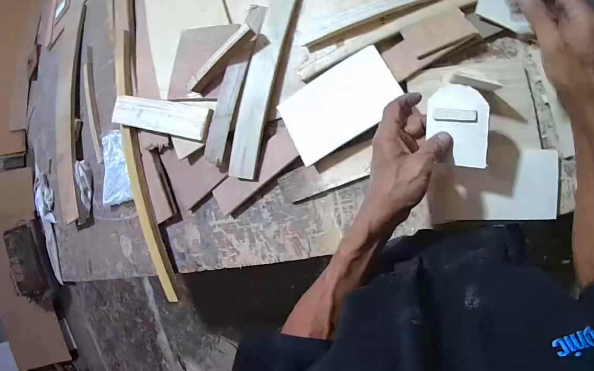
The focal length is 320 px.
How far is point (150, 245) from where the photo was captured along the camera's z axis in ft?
1.870

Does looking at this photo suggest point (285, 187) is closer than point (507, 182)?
No

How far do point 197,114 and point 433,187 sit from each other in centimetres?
37.2

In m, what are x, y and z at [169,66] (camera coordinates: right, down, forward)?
(-0.239, -0.208, 0.515)

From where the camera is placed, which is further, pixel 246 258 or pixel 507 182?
pixel 246 258

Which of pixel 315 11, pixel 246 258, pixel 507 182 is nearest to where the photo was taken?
pixel 507 182

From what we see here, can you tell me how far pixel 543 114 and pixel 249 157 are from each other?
43.6 centimetres

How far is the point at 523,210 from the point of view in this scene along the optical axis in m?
0.351

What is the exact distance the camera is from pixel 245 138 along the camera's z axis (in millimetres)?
474

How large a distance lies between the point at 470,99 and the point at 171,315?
2.087m

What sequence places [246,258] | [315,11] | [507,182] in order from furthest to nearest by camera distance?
[246,258] → [315,11] → [507,182]

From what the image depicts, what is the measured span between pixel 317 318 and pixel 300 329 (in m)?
0.028

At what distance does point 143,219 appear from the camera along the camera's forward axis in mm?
562

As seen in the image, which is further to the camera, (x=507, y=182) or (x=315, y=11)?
(x=315, y=11)

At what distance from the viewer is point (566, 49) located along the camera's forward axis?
0.539ft

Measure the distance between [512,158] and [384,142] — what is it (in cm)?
20.4

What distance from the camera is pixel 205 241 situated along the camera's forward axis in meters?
0.552

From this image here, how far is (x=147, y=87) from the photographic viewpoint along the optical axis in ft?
1.755

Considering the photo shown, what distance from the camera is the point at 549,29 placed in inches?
6.67

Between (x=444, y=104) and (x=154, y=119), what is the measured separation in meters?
0.452

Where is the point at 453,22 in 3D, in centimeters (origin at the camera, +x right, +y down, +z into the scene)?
(19.3, -22.5, 35.3)

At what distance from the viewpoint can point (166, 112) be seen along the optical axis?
50.4 cm

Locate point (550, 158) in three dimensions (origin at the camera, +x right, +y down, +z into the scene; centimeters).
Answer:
(33.6, -4.4, 33.3)
